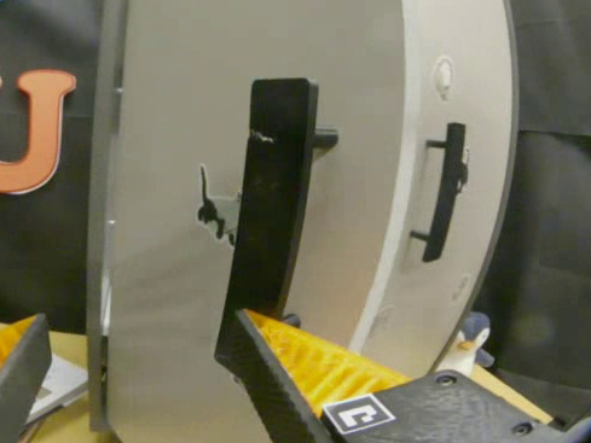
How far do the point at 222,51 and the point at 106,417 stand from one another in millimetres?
522

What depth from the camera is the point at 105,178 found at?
12.05 inches

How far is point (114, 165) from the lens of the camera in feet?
1.009

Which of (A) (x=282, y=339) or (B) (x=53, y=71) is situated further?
(B) (x=53, y=71)

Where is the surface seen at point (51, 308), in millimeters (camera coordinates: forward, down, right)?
(820, 282, -584)

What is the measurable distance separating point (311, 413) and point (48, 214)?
86.0cm

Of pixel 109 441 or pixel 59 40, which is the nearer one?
pixel 109 441

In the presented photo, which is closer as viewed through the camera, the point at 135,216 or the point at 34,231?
the point at 135,216

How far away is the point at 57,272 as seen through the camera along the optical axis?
799 mm

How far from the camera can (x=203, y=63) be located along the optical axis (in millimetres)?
218

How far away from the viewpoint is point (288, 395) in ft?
0.332

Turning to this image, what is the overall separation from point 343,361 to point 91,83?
82.0 centimetres

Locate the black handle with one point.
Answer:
[272,204]

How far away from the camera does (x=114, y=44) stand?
26.6 centimetres

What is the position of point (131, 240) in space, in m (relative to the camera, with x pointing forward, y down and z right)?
(0.308, 0.022, -0.137)

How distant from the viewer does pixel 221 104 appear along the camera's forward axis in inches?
8.46

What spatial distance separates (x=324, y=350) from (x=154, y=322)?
0.221 metres

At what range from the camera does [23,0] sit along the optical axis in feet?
1.784
